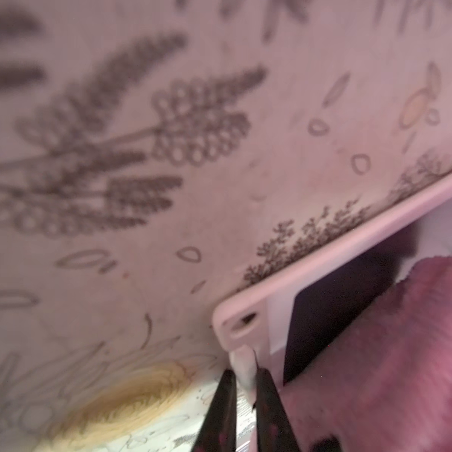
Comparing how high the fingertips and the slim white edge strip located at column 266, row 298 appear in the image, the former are lower.
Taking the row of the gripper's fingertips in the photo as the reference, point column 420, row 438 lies below it.
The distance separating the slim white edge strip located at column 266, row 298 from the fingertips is 47mm.
